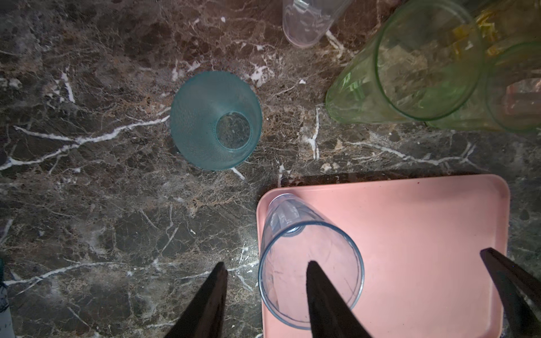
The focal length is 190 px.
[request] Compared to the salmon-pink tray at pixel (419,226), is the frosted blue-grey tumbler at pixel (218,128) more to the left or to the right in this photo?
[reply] Left.
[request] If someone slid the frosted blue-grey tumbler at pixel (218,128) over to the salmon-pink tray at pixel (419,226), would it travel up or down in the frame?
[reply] Down.
